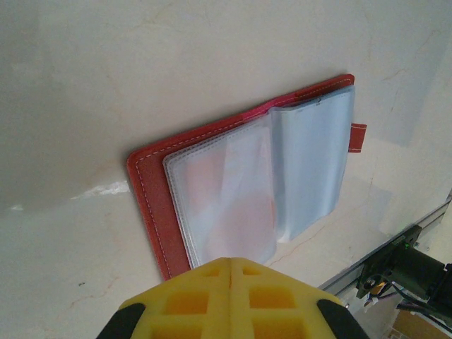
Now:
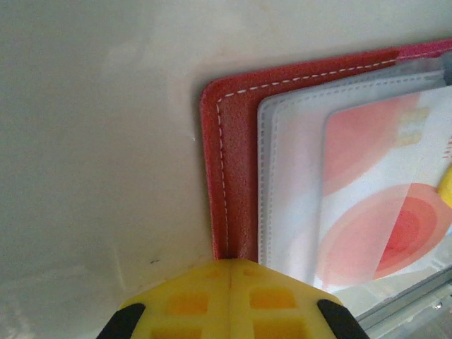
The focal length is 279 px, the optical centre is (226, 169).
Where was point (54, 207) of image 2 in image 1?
[15, 254]
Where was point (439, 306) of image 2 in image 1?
[347, 306]
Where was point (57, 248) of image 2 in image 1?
[15, 280]
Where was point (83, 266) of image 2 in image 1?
[32, 291]
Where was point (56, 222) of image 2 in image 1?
[16, 263]
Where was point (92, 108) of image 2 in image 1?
[39, 199]
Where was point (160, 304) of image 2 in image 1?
on the gripper
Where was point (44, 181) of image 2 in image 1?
[10, 240]
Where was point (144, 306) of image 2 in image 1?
on the gripper
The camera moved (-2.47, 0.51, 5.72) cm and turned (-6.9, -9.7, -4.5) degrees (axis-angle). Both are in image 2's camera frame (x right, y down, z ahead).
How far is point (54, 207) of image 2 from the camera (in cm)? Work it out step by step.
Match in image 1: (15, 254)
Lens distortion: small
With the camera's turn undone = (15, 254) rotated by (6.9, 9.7, 4.5) degrees = (81, 199)
Shift in x = 81 - 54 = 27 px
Pixels from centre = 81 - 226 = -145 px
Depth = (focal length × move right - pixels from centre × move ahead) / shift = (279 × (-2.47) - (-145) × 5.72) / 27 = (-689.13 - (-829.4)) / 27 = 140.27 / 27 = 5.2 cm
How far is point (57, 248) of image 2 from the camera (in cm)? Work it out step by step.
Match in image 1: (15, 280)
Lens distortion: small
With the camera's turn undone = (15, 280) rotated by (6.9, 9.7, 4.5) degrees = (81, 221)
Shift in y = 221 - 248 = -27 px
Pixels from centre = 221 - 169 = 52 px
Depth = (focal length × move down - pixels from centre × move ahead) / shift = (279 × 0.51 - 52 × 5.72) / (-27) = (142.29 - 297.44) / (-27) = -155.15 / (-27) = 5.7 cm
